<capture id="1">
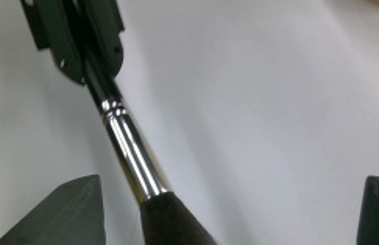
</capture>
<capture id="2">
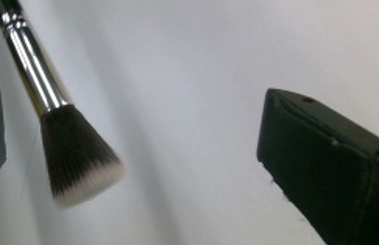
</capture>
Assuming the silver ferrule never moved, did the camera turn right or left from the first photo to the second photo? Right
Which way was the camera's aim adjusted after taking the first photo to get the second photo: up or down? Down
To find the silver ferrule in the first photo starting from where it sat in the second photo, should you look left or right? Right
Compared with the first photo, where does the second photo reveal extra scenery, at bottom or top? Bottom
